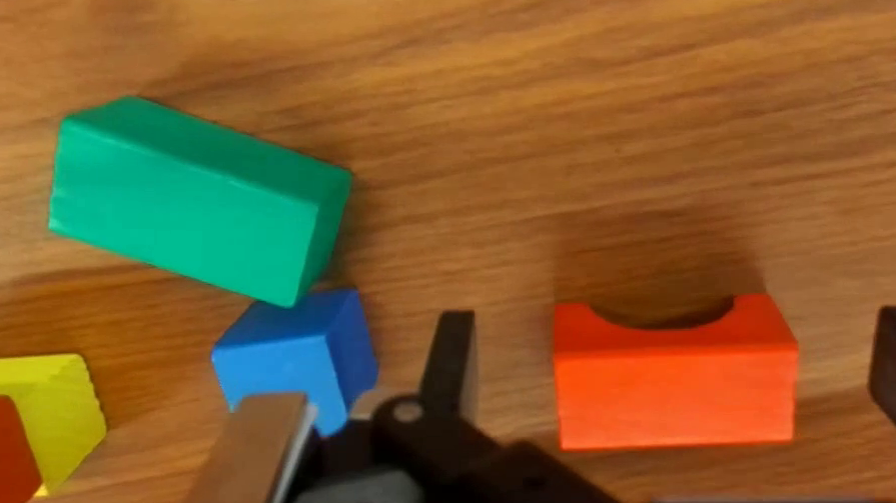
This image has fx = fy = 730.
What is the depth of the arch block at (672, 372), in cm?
18.2
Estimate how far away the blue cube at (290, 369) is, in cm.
19.2
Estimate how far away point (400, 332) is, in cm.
21.4
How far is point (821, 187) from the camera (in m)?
0.20
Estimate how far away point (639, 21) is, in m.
0.18
